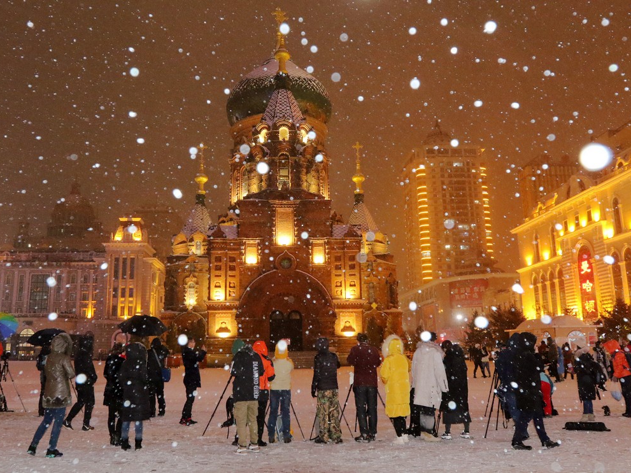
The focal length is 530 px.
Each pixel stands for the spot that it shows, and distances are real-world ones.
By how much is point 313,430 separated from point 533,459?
3769mm

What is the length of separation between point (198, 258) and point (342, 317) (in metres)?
12.2

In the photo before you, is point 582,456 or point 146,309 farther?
point 146,309

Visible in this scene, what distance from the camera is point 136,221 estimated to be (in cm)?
6877

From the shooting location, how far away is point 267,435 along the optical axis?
10.8m

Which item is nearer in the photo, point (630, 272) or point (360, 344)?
point (360, 344)

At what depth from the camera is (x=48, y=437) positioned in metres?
10.1

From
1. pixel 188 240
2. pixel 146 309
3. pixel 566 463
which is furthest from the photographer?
pixel 146 309

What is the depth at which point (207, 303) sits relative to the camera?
36.4 m

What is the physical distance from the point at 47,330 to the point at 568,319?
23.3 metres

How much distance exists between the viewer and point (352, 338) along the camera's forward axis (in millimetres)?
36669

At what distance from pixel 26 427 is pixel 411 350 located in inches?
1379

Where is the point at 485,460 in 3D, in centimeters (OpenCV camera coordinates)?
(254, 336, 809)

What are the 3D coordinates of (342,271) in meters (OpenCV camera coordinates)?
(1.90, 2.51, 38.27)

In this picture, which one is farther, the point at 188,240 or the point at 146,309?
the point at 146,309

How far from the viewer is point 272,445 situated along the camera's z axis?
9429 millimetres

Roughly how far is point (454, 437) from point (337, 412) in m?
2.31

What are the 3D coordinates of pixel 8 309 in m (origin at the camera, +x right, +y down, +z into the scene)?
(-40.26, 9.52, 68.19)

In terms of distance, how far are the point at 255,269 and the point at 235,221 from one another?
634cm

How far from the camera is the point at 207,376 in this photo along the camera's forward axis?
89.3 ft

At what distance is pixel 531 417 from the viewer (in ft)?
29.3

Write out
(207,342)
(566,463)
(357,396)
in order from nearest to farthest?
1. (566,463)
2. (357,396)
3. (207,342)

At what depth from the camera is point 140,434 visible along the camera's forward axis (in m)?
8.77
